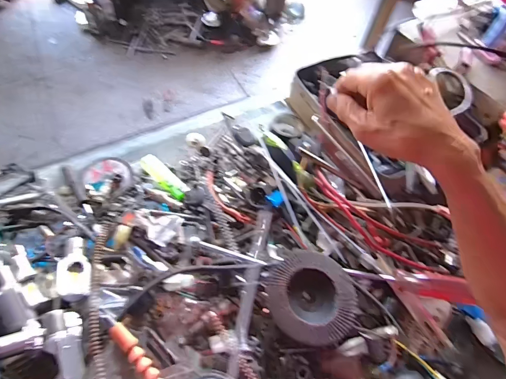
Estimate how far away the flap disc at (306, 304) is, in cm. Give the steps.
Edge pixels: (312, 251), (312, 347)
Actual size: about 10.7 cm
Apparent size = 347 - 251 = 96 px
Focal length: about 320 px
Depth = focal length * actual size / apparent size = 320 * 10.7 / 96 = 35.7 cm
